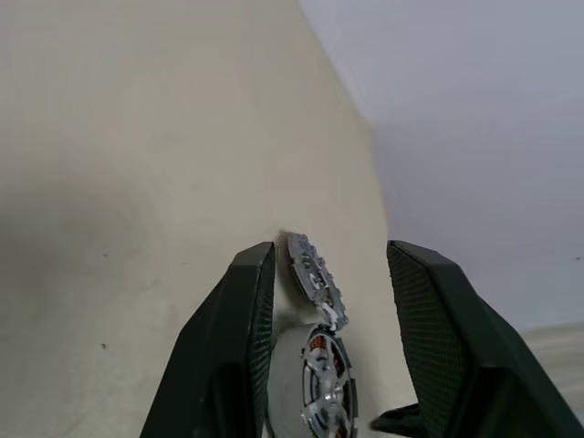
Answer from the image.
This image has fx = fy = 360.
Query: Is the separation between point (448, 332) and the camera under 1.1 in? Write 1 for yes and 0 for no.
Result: 0
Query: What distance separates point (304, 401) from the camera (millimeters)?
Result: roughly 207 mm
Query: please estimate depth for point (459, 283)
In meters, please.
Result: roughly 0.07 m
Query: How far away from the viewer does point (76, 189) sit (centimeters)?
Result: roughly 14 cm
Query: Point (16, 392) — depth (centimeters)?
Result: roughly 11 cm
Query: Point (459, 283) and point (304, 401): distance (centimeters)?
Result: roughly 16 cm
